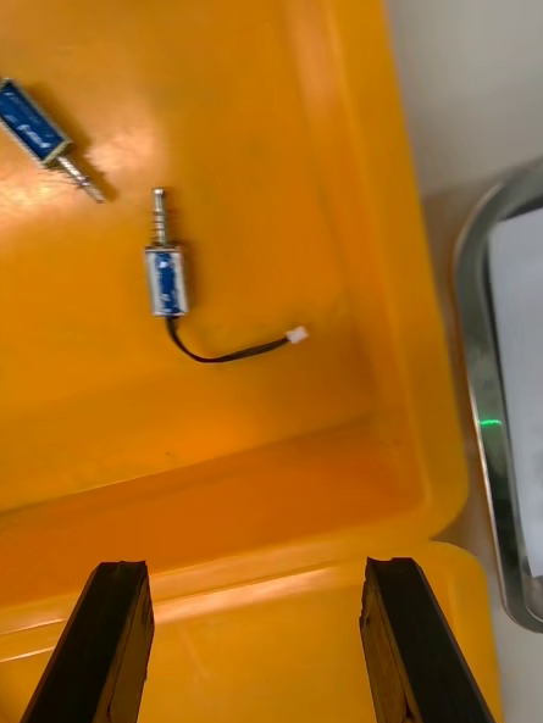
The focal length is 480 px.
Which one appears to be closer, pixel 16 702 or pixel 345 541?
pixel 345 541

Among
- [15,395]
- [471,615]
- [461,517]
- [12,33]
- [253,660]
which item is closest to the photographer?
[12,33]

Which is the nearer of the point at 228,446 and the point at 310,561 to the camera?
the point at 310,561

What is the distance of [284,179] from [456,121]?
7.4cm

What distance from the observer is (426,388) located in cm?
16.5

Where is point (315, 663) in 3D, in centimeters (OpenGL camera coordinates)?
(2.9, -20.0, -32.0)

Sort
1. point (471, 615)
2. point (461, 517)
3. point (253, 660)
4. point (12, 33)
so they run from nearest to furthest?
point (12, 33)
point (471, 615)
point (461, 517)
point (253, 660)

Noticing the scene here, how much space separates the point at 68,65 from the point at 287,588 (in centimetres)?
22.7

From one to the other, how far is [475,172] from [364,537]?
0.157 m

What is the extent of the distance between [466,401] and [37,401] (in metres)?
0.209

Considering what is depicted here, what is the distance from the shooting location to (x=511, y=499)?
234 mm

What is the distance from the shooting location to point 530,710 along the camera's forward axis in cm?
35.0

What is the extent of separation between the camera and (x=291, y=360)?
9.10 inches

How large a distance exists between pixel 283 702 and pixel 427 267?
32.8cm

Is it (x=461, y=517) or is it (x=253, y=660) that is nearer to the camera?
(x=461, y=517)

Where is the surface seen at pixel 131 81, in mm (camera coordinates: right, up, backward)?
(-55, 109, -181)

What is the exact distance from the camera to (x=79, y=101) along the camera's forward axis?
184 millimetres

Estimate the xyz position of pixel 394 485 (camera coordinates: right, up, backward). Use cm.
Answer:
(5.1, -5.2, -20.2)

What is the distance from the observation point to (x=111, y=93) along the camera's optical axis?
0.183 m

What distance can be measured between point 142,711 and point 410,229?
0.368 m

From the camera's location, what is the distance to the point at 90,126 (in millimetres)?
188

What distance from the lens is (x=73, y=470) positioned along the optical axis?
0.831ft

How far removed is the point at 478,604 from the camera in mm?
207
